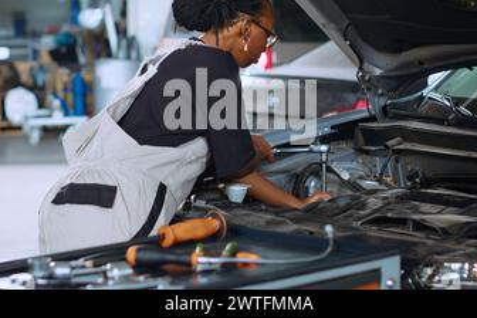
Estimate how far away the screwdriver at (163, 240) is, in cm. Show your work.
Opposite edges: (77, 259), (227, 224)
Real span across the view ~ 35.6 cm
Span in the image = sqrt((227 - 77)**2 + (259 - 224)**2) = 154 px
Focal length ~ 1090 px
Depth = focal length * real span / span in the image = 1090 * 35.6 / 154 = 252.0 cm
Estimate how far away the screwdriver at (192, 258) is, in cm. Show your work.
Opposite edges: (125, 257), (259, 258)
Real span across the view ~ 28.6 cm
Span in the image = sqrt((259 - 125)**2 + (258 - 257)**2) = 134 px
Depth = focal length * real span / span in the image = 1090 * 28.6 / 134 = 232.6 cm
